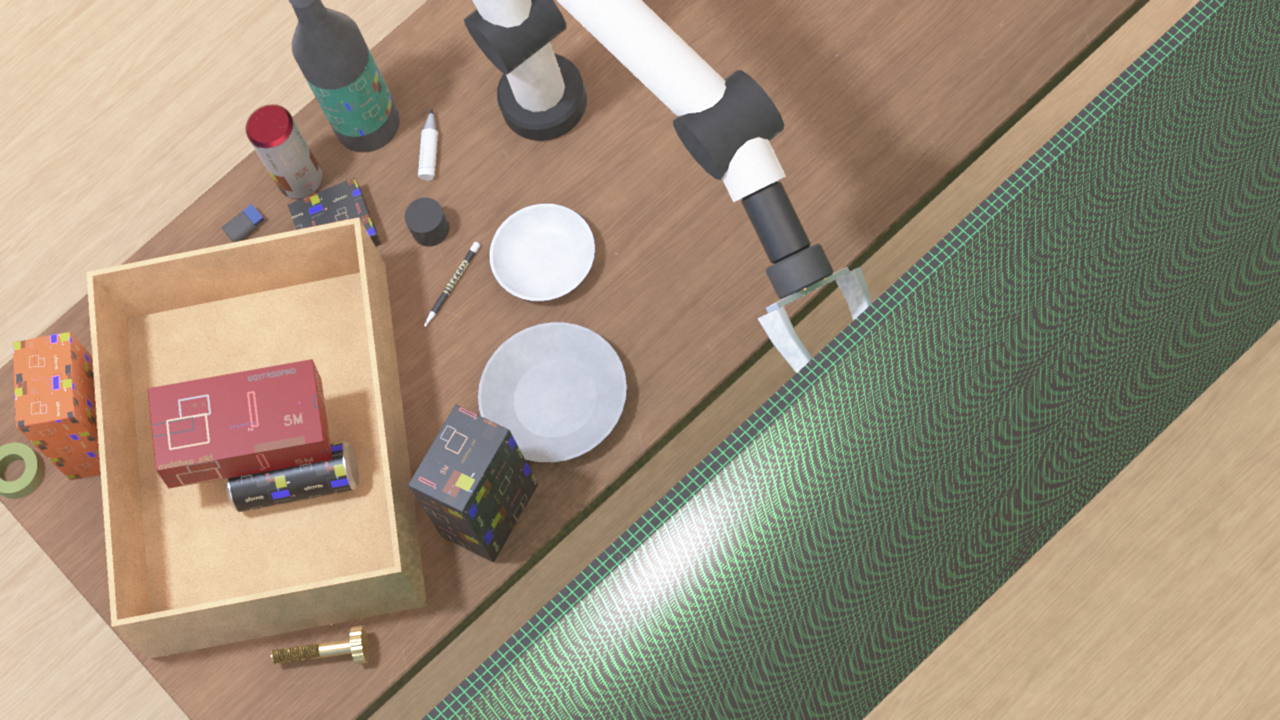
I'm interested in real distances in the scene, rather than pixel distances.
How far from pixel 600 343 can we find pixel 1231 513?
1078 mm

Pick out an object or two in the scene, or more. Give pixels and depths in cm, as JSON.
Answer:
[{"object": "bolt", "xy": [328, 649], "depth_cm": 263.9}, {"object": "bowl", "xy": [542, 252], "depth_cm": 280.3}]

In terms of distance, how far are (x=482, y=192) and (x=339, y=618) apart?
0.509 m

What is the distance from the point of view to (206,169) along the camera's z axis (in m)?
3.805

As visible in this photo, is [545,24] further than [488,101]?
No

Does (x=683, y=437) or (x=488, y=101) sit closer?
(x=488, y=101)

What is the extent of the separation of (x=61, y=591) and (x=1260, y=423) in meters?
1.664

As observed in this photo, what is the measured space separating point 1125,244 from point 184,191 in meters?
1.612

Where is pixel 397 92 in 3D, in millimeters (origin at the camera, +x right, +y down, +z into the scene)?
(-275, -304, 2909)

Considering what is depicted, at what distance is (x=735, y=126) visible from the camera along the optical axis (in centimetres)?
246.5

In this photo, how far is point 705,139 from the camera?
2.460 m

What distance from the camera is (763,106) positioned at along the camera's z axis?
8.103ft

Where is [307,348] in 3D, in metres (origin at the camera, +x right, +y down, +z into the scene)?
(-0.363, -0.013, 2.799)

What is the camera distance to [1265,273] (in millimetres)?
3246

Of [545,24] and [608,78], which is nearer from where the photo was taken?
[545,24]

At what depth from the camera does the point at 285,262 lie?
277.6cm

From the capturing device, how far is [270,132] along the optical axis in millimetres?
2757

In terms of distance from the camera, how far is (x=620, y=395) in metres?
2.707
